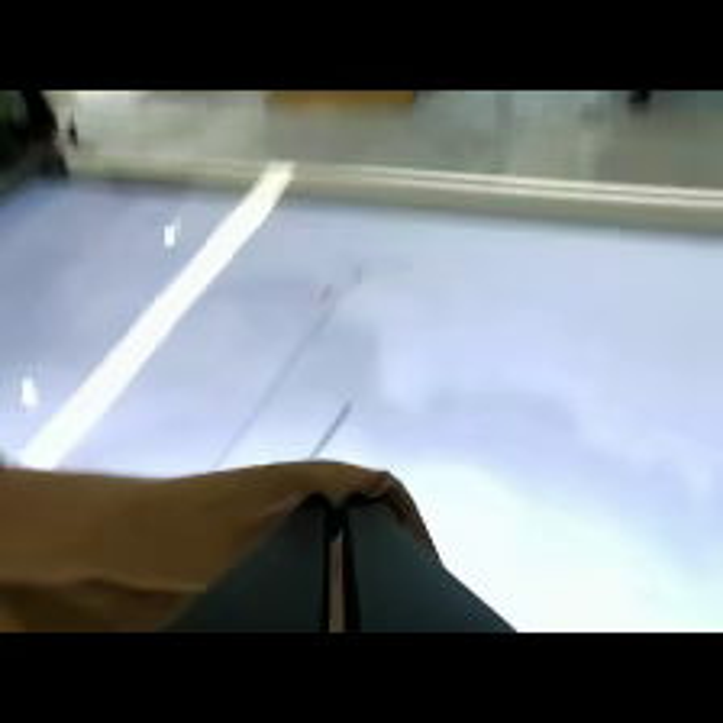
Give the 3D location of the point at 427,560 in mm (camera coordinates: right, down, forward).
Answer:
(19, 27, 124)

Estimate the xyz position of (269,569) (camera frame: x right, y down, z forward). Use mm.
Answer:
(-7, 27, 120)

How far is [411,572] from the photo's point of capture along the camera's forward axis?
0.119 meters

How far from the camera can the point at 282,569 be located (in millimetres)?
120

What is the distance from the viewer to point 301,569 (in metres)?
0.120

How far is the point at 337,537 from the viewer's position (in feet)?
0.472

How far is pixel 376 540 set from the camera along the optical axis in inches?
5.21

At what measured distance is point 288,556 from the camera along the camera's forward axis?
0.125 meters

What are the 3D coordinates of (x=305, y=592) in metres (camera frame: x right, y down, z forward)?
(-0.001, 0.029, 0.114)

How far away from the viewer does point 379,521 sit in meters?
0.142

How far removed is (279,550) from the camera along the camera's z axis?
128 mm

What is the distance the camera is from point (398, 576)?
0.388 ft
